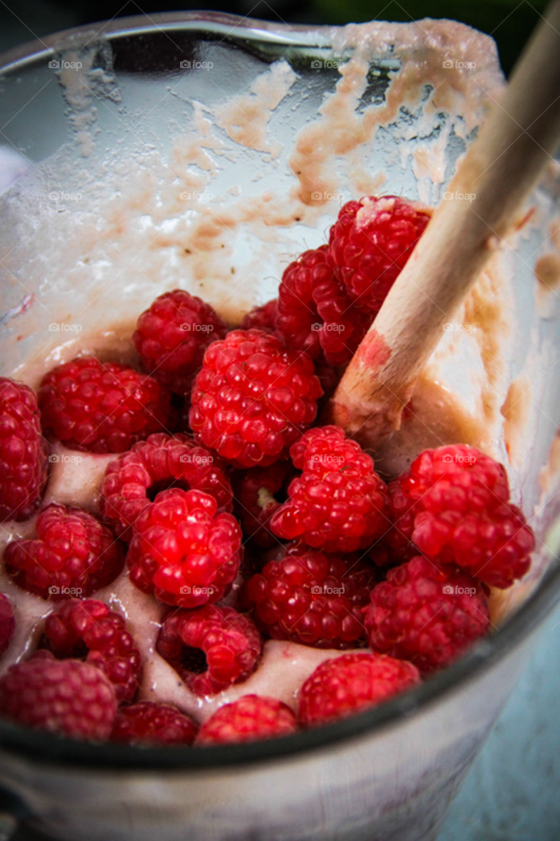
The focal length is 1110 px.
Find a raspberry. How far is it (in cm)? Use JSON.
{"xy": [466, 515], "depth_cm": 16.2}
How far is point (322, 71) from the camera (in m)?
0.20
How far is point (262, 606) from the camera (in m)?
0.18
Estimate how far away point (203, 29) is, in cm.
19.6
